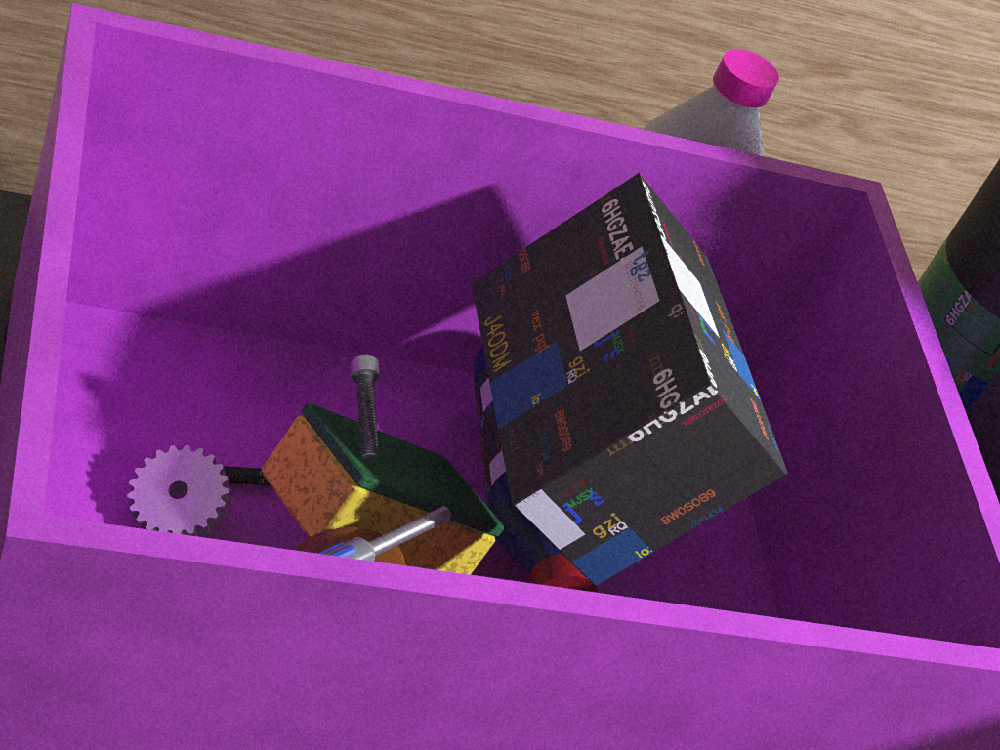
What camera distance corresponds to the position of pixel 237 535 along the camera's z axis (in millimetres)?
837

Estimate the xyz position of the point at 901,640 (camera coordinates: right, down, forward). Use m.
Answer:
(0.152, 0.100, 0.689)

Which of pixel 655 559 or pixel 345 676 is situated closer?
pixel 345 676

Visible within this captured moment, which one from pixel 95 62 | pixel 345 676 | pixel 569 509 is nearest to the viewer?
pixel 345 676

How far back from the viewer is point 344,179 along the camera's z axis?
2.838 ft

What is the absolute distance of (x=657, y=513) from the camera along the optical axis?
75.1cm

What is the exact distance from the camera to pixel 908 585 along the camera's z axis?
0.803m

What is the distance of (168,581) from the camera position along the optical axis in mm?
610

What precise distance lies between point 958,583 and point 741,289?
0.230 meters

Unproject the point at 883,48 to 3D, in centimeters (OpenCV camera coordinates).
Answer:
(28.2, -24.1, 134.4)

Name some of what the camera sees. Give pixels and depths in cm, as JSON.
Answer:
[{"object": "gear", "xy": [175, 481], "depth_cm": 81.8}, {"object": "bolt", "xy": [365, 382], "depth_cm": 79.6}]

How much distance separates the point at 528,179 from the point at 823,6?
1.694 feet

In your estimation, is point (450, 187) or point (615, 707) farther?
point (450, 187)

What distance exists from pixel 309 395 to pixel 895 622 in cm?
30.8

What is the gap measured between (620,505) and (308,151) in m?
0.235

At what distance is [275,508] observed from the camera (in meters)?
0.856

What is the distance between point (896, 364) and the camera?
845mm

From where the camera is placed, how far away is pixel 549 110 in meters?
0.859
